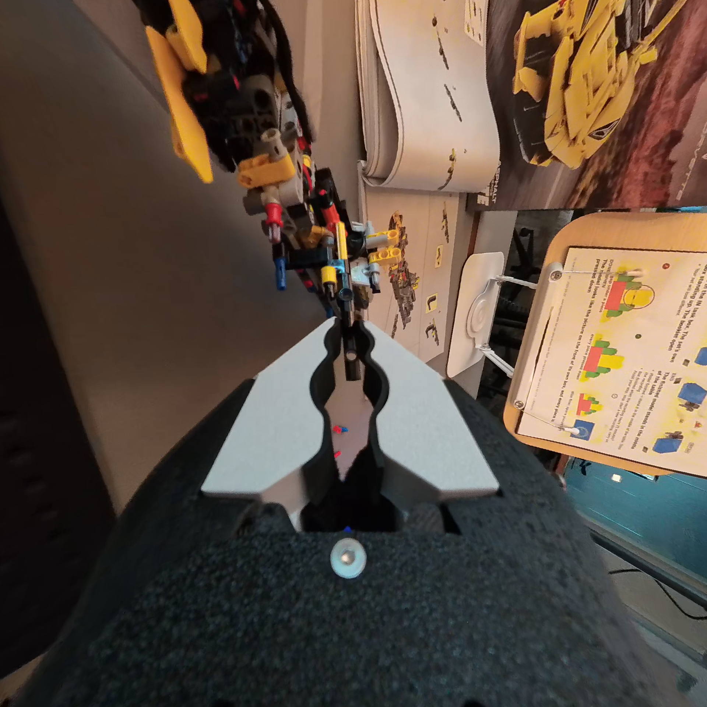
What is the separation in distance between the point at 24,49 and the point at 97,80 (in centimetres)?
2.5

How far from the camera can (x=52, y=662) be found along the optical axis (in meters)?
0.042

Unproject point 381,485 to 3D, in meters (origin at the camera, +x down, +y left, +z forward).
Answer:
(0.033, -0.007, 0.073)

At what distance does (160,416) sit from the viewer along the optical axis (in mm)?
223

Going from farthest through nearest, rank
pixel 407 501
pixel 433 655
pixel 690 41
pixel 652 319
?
pixel 652 319 > pixel 690 41 > pixel 407 501 > pixel 433 655

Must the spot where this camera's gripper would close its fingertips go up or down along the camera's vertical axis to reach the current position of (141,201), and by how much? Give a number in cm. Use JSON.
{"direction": "up", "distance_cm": 7.7}

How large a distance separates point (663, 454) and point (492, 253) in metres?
0.388

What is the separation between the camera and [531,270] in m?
2.150

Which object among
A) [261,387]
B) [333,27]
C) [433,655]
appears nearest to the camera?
[433,655]

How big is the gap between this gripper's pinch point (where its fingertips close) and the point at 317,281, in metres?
0.042

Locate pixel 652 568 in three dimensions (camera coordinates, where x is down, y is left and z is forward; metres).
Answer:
(0.389, -0.542, 0.538)

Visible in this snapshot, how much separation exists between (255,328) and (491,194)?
0.367 m

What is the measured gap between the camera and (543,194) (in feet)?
1.198

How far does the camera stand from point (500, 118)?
0.367m

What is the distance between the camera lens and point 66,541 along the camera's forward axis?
0.187 metres

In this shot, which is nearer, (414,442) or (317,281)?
(414,442)

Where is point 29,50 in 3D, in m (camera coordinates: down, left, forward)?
(-0.139, 0.149, 0.136)

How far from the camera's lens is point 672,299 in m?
0.357

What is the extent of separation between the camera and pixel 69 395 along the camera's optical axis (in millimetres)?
174

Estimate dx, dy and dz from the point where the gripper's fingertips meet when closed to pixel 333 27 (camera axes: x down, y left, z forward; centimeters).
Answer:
(-23.6, 1.5, 7.6)

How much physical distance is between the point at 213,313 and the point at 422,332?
1.006 feet

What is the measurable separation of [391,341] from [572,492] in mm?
4982

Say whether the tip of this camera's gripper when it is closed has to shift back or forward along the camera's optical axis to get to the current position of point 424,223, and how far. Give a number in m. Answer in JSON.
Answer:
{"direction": "forward", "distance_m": 0.217}

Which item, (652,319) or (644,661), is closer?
(644,661)

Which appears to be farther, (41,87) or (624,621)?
(41,87)

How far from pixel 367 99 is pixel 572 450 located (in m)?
0.532

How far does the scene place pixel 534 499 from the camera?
62 mm
